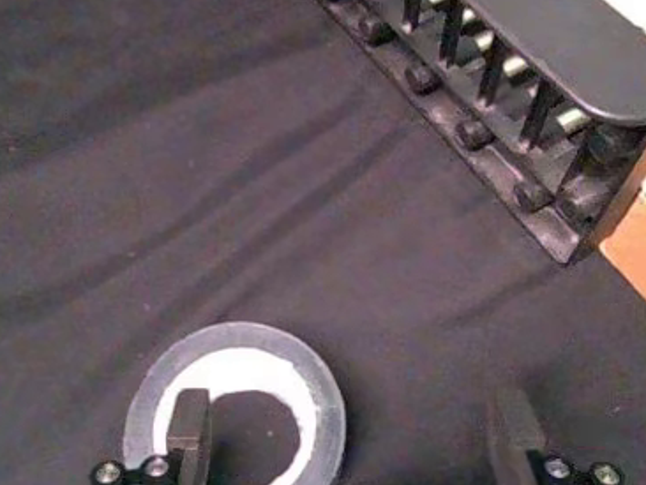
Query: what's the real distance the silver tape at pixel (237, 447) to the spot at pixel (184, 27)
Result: 7.2 inches
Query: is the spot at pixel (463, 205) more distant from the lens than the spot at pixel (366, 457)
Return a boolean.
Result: true
